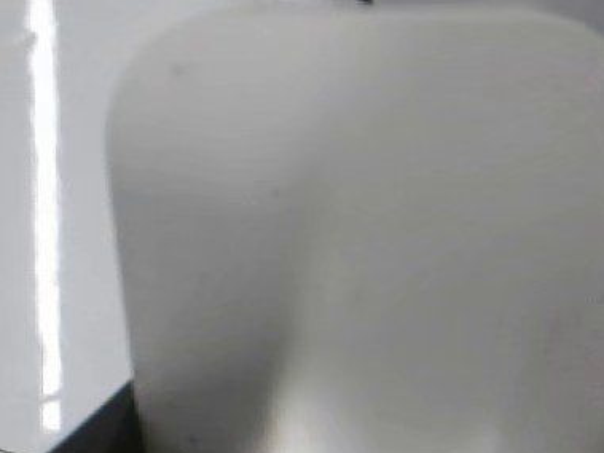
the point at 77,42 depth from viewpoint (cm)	20
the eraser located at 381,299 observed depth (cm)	9
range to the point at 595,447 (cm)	10
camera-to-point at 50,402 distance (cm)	25
